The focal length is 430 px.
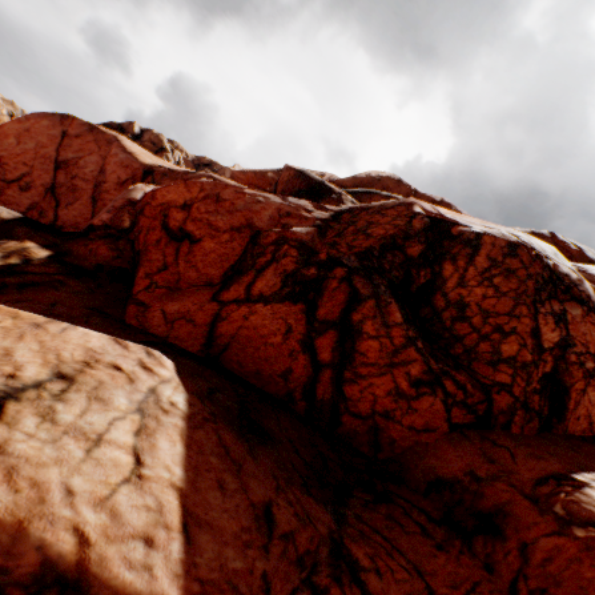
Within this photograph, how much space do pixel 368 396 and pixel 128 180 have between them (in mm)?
21487

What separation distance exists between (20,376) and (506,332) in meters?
11.3

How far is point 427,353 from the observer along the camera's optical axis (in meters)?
11.9

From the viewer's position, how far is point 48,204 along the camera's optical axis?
2811cm

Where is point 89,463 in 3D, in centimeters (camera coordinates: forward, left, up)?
(546, 259, -211)

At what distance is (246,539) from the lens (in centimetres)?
606

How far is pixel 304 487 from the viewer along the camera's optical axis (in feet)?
25.4

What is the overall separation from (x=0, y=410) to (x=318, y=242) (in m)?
9.98

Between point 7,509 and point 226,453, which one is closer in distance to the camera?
point 7,509

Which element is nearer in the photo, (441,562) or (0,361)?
(0,361)

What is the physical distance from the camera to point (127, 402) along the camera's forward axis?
648 cm

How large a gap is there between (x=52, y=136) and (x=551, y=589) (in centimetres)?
3485

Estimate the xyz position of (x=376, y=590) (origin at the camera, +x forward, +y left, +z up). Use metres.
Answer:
(6.99, -1.36, -5.04)

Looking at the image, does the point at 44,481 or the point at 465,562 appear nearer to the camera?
the point at 44,481

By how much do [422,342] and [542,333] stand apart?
352 centimetres

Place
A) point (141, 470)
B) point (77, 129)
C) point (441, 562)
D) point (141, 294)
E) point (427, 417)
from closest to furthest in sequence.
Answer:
point (141, 470) < point (441, 562) < point (427, 417) < point (141, 294) < point (77, 129)

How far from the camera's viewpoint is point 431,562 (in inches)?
318

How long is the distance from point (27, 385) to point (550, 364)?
40.8ft

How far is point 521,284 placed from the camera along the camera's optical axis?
481 inches

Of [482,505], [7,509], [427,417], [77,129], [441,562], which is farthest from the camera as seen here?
[77,129]

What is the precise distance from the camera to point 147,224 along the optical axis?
15.6 meters

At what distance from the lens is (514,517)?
880cm

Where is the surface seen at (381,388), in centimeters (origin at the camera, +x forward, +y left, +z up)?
(1124, -229, -247)
